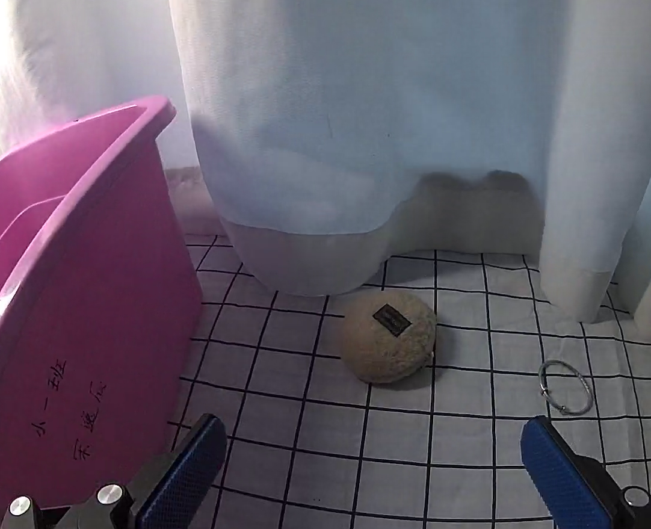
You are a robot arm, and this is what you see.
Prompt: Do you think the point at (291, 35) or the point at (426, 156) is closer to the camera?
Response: point at (291, 35)

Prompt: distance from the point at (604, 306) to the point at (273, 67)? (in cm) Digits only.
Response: 34.9

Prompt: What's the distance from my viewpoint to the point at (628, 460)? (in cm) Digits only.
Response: 18.1

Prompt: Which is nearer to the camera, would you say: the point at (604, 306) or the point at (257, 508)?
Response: point at (257, 508)

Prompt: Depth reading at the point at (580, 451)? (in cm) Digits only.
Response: 19.7

